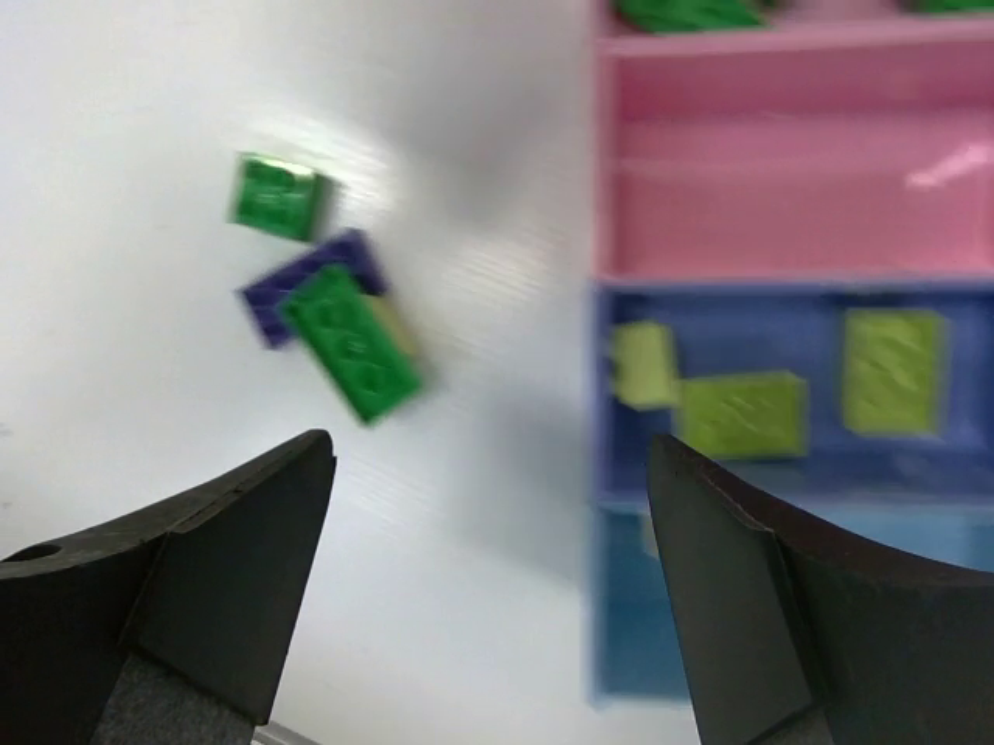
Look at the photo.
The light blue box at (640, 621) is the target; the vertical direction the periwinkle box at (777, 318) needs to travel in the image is down.
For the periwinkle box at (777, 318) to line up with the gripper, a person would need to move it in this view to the left.
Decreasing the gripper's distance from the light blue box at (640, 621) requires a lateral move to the right.
